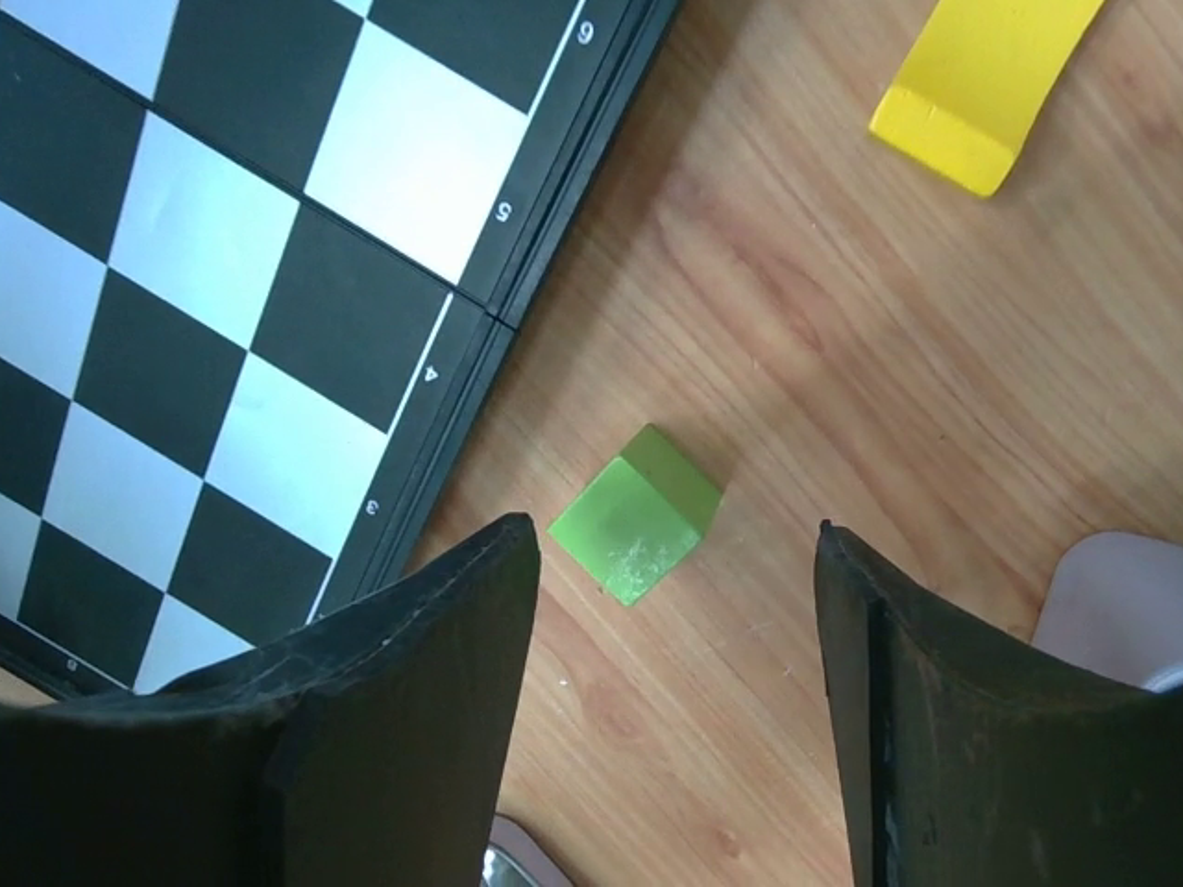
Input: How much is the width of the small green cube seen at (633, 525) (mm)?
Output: 33
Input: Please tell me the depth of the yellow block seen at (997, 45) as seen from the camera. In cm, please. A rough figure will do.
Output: 14
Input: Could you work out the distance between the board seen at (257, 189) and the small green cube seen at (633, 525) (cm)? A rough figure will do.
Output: 12
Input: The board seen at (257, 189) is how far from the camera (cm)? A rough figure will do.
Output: 18
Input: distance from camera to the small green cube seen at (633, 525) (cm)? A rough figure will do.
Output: 17
